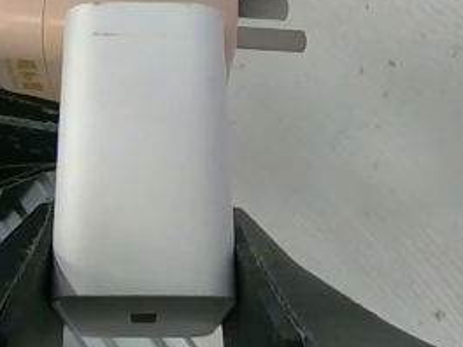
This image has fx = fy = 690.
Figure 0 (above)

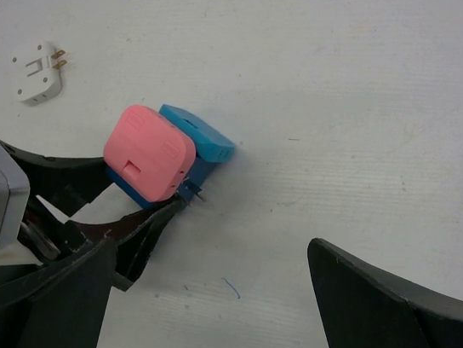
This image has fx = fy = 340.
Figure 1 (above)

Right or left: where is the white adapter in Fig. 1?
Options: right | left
left
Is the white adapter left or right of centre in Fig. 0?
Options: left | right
left
